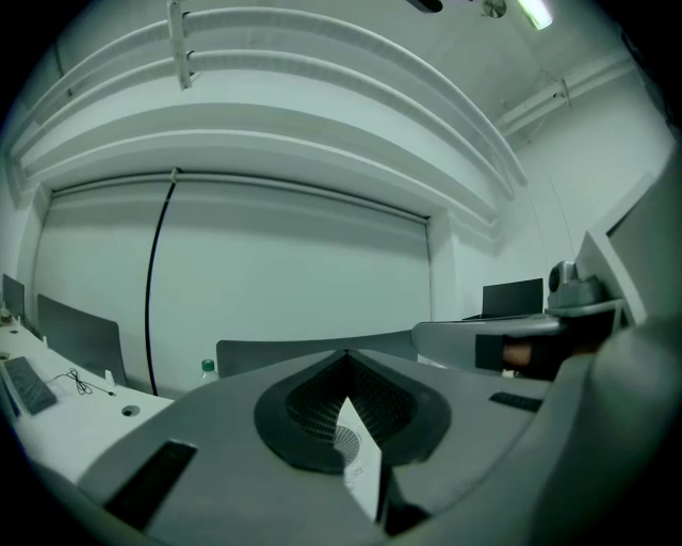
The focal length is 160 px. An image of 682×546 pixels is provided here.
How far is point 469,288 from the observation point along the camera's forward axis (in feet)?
3.313

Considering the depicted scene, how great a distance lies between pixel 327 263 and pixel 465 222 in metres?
1.203

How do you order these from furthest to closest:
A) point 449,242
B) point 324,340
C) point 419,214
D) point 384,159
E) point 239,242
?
1. point 419,214
2. point 449,242
3. point 384,159
4. point 239,242
5. point 324,340

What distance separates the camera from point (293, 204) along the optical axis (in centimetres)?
81.5

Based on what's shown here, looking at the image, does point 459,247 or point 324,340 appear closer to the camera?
point 324,340

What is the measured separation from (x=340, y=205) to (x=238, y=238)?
1.939 feet

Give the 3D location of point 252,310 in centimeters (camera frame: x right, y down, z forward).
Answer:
(-41.6, 18.0, 66.9)

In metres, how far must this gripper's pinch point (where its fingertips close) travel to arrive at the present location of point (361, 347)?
0.506

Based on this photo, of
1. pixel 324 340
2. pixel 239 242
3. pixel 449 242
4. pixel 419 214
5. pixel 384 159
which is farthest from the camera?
pixel 419 214

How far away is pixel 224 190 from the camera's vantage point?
0.685 m

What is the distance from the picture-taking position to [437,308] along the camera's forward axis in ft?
3.393

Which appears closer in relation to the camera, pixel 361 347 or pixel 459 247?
pixel 361 347

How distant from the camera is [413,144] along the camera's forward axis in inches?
32.90

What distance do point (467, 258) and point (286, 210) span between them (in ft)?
4.259

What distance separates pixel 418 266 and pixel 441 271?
176mm

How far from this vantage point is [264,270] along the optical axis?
0.716 m

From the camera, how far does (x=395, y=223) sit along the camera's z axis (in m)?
1.060

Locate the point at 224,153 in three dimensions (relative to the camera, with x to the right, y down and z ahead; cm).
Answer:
(-56.3, -56.4, 55.7)

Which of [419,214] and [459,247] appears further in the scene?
[419,214]

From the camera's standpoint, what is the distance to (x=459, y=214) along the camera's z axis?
1089 mm

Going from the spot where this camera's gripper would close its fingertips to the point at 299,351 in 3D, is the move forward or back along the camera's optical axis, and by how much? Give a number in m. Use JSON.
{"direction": "forward", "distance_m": 0.367}

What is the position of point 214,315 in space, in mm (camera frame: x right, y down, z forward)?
(-580, 197, 603)

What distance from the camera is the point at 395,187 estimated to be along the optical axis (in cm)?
86.0

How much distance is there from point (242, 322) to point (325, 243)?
56.5cm

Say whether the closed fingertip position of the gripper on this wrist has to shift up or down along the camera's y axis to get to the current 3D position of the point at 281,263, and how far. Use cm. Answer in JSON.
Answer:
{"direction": "up", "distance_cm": 9.0}

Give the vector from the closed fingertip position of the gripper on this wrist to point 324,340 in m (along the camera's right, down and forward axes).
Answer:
(-0.071, 0.180, 0.405)

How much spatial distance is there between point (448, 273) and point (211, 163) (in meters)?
1.561
